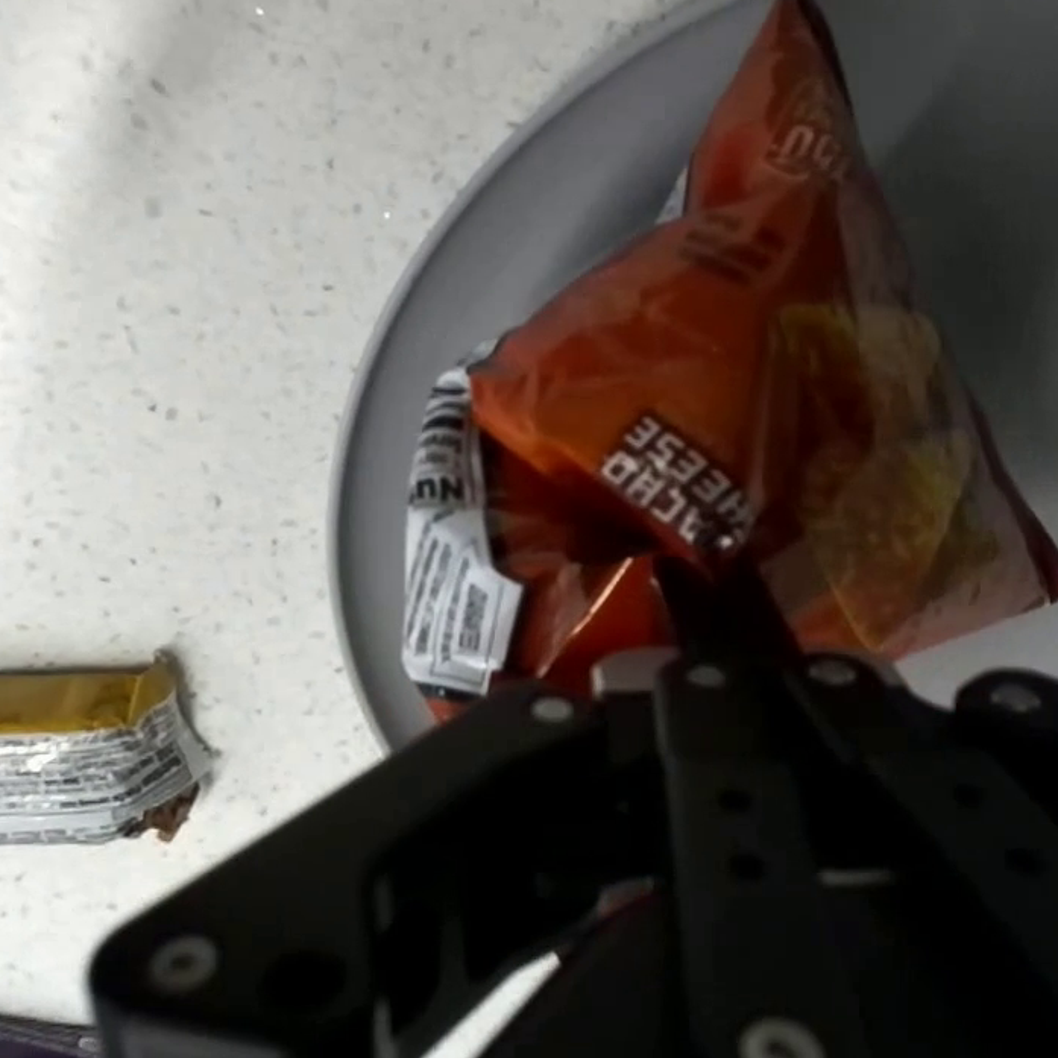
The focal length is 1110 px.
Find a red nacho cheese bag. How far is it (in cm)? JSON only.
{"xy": [720, 412], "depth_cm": 14.7}
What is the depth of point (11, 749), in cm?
26.6
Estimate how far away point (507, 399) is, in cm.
15.3
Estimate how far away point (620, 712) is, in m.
0.125
